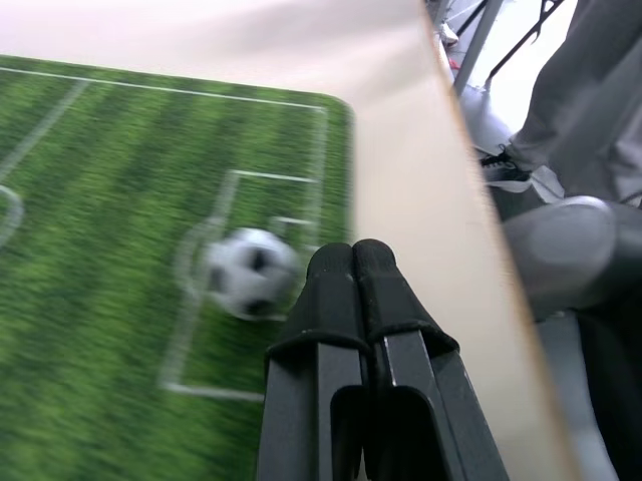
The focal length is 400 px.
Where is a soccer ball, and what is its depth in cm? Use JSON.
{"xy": [253, 266], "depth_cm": 10.2}
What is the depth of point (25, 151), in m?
0.148
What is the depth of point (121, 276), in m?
0.116
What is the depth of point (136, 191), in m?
0.139
